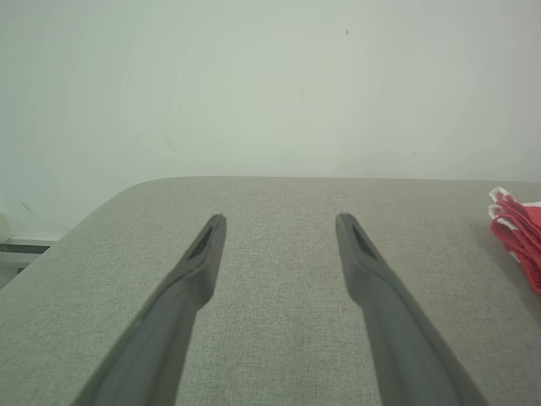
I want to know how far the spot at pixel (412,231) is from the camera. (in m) 0.328 m.
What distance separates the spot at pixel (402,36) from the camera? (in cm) 55.0 cm.
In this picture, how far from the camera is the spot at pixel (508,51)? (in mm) 540 mm.
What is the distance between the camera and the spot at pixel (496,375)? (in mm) 187 mm.
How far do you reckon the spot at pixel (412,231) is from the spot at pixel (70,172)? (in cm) 84.4 cm.
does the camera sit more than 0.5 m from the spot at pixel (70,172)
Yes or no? Yes.
